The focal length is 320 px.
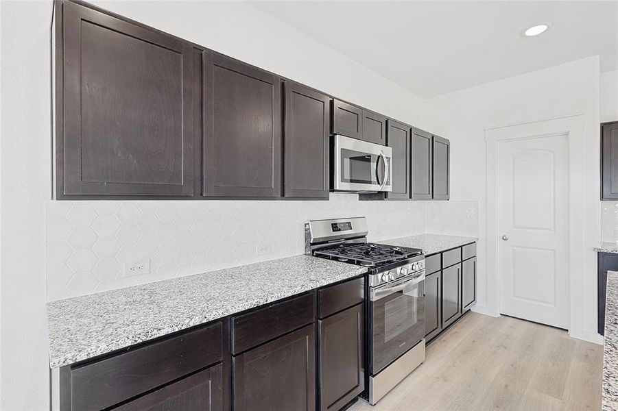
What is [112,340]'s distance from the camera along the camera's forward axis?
106 cm

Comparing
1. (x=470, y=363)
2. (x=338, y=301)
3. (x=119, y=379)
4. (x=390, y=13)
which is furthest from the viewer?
(x=470, y=363)

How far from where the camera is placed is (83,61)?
1260mm

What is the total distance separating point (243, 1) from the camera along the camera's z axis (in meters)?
2.15

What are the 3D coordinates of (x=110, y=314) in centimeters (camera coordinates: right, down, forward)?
(-82, 45, 130)

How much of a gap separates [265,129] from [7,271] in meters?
1.37

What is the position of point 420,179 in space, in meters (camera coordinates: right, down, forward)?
(1.24, -0.30, 3.53)

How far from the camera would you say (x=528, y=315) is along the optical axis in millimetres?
3641

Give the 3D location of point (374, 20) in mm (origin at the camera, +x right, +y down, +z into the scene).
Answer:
(504, -1419, 2416)

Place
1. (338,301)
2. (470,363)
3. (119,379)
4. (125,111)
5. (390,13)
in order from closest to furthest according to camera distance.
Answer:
(119,379) < (125,111) < (338,301) < (390,13) < (470,363)

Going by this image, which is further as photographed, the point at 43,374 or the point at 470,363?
the point at 470,363

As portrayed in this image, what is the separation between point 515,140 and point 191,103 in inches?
145

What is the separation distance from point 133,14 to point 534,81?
12.7 feet

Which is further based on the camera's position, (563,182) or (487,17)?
(563,182)

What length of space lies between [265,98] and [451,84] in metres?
2.85

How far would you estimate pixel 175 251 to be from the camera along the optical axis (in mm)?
1857

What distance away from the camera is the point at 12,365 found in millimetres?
1301

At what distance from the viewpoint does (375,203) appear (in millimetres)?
3457

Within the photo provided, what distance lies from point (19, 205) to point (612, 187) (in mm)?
4618

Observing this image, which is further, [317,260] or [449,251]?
[449,251]

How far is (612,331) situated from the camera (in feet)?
3.53

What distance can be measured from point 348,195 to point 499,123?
2172 mm

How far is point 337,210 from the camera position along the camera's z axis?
2.95 metres
